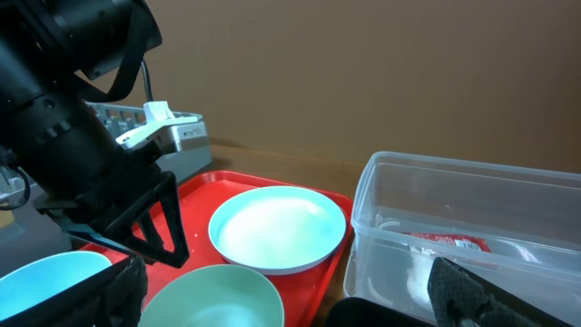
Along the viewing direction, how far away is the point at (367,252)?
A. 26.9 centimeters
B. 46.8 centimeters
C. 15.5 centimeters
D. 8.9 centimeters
A. 26.9 centimeters
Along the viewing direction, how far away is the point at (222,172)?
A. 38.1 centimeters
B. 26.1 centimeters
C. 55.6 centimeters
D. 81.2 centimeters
C. 55.6 centimeters
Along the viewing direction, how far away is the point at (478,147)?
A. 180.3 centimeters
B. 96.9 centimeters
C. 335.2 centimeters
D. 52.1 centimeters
D. 52.1 centimeters
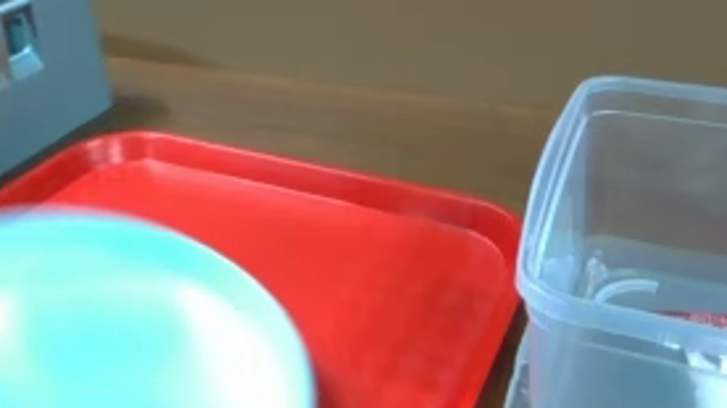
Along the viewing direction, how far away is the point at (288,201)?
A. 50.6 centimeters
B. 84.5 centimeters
A. 50.6 centimeters
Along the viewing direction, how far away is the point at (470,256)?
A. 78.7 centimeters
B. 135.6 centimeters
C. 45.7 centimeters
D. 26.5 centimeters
C. 45.7 centimeters
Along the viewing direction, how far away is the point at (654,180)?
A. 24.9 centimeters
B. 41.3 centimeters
B. 41.3 centimeters
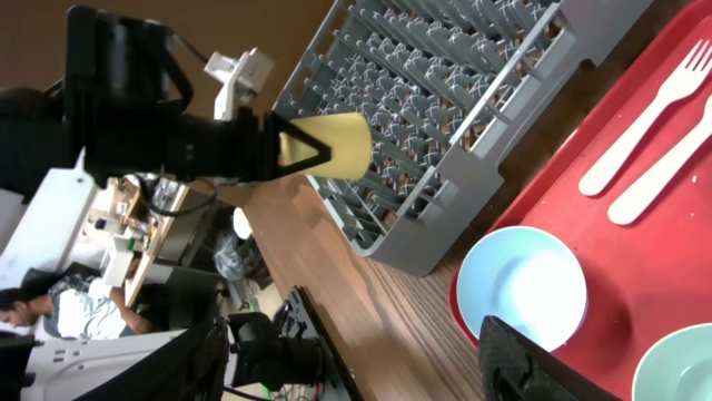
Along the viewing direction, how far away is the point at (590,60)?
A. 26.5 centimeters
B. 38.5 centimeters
B. 38.5 centimeters
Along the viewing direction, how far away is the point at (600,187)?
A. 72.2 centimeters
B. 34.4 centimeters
B. 34.4 centimeters
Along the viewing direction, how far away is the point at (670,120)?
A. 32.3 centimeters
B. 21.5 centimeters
A. 32.3 centimeters
